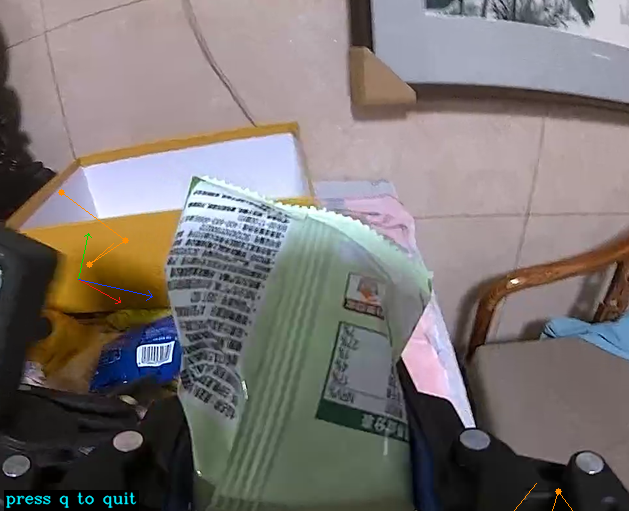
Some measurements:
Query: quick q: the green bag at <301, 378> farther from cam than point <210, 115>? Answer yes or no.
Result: No
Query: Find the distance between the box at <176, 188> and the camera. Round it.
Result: 0.53 meters
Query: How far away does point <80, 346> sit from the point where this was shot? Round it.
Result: 0.30 meters
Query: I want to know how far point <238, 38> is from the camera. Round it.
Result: 0.50 meters
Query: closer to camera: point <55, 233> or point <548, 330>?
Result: Point <55, 233>
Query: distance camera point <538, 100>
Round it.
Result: 0.50 meters
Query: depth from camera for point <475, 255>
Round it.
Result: 0.71 meters
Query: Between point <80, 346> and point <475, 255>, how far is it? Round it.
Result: 0.66 meters
